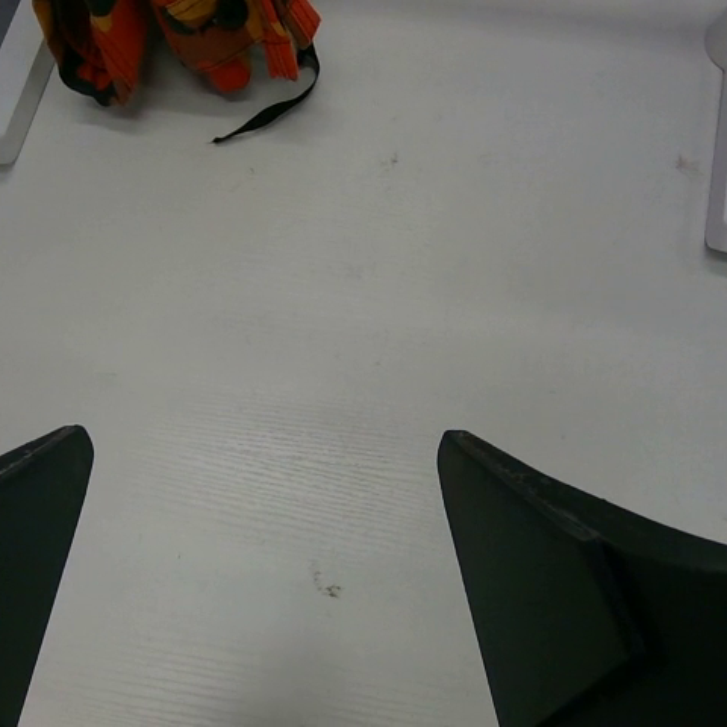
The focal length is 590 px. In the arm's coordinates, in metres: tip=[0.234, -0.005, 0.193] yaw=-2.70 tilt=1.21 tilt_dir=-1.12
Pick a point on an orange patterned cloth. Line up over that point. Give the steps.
Orange patterned cloth: at (173, 37)
Going straight down, the gripper lands at: (286, 513)
Error right in the picture ≈ -0.069 m
Error up in the picture ≈ 0.280 m
Picture right, in the arm's axes = (cos(yaw), sin(yaw)) = (cos(-2.70), sin(-2.70)) = (-0.904, -0.427)
Picture up, in the arm's axes = (-sin(yaw), cos(yaw)) = (0.427, -0.904)
Move = error right × picture right + error up × picture up = -0.069 × (-0.904, -0.427) + 0.280 × (0.427, -0.904) = (0.182, -0.224) m
Target = tip + move = (0.234, -0.005) + (0.182, -0.224) = (0.416, -0.229) m
Distance to move = √(0.182² + (-0.224)²) = 0.289 m
Lined up before the move (within 0.02 m)? 0.289 ≥ 0.02, so no
